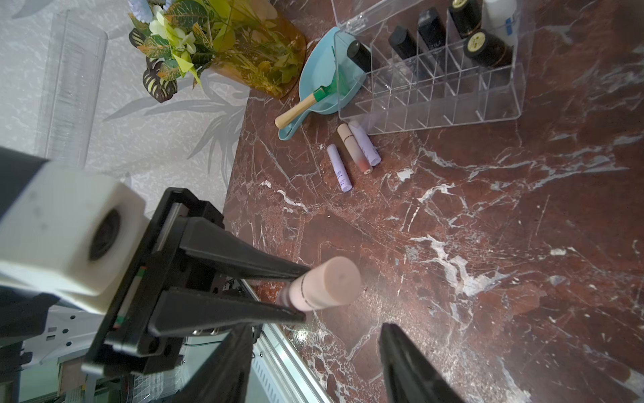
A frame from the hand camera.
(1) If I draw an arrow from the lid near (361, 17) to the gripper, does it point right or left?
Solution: Left.
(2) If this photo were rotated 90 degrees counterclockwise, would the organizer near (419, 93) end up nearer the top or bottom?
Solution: Top.
